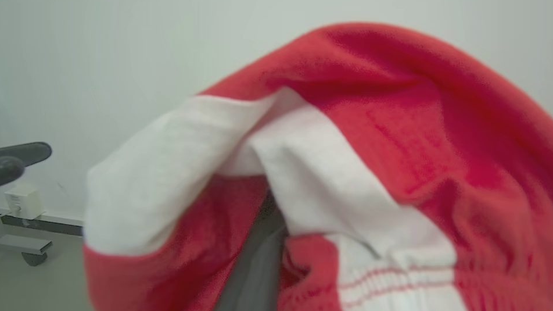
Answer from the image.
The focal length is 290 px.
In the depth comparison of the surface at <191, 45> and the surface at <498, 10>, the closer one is the surface at <498, 10>.
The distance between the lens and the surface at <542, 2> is 19.0 in.
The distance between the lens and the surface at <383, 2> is 21.8 in.
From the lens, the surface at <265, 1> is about 24.0 in away.
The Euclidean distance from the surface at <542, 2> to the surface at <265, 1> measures 21.5 in.
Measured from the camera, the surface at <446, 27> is 21.3 in away.
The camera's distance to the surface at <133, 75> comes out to 29.1 in.
